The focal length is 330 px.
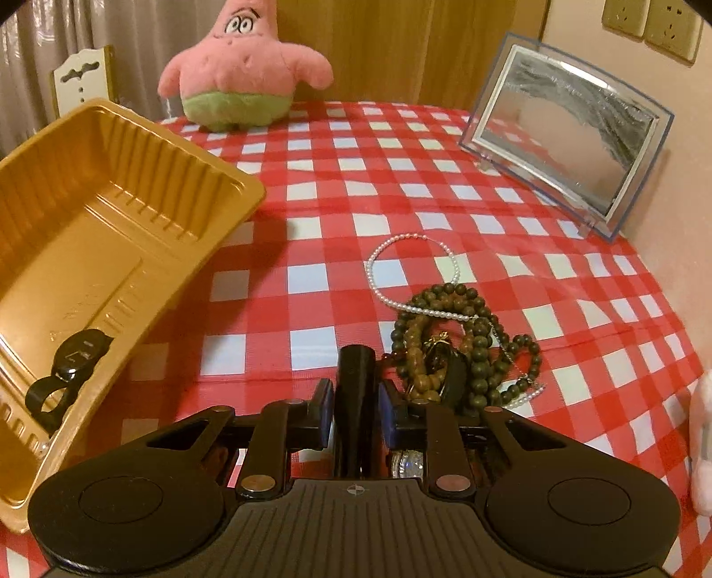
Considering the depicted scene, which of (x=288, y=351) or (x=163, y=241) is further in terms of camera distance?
(x=163, y=241)

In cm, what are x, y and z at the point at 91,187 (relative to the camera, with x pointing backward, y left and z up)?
(-22.3, 24.6, 11.1)

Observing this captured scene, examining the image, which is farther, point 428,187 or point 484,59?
point 484,59

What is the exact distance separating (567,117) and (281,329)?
0.356 meters

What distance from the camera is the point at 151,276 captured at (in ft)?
0.712

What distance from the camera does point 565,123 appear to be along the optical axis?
26.7cm

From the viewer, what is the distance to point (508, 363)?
18.4cm

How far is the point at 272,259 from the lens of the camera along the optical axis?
23.7 centimetres

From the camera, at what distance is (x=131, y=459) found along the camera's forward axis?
55 millimetres

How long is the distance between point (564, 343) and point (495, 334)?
0.059 m

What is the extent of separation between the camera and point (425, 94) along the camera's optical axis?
0.466 m

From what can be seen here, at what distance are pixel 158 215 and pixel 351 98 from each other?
37.6 cm

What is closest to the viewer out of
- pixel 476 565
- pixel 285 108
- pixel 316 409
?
pixel 476 565

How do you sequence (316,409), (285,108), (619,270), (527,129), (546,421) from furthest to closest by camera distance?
(285,108)
(527,129)
(619,270)
(546,421)
(316,409)

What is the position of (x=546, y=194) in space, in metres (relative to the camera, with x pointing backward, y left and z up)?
(-0.319, -0.217, 0.128)

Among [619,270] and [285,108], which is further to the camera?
[285,108]

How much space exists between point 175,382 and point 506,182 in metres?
0.377

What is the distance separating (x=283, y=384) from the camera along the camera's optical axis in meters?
0.178

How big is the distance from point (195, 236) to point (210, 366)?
0.402 ft

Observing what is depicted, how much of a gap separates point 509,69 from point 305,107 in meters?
0.298

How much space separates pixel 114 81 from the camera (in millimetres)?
833

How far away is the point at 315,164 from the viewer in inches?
12.84

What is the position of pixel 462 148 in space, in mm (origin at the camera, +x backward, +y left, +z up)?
(-378, -137, 204)
